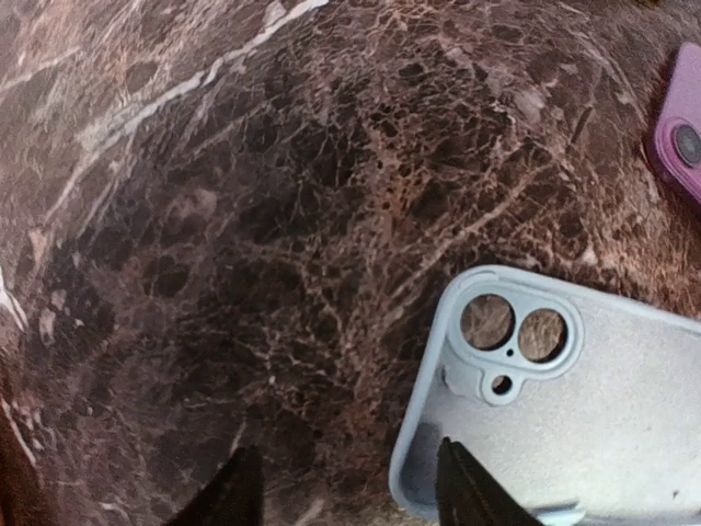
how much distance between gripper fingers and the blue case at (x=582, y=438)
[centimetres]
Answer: Around 7.4 cm
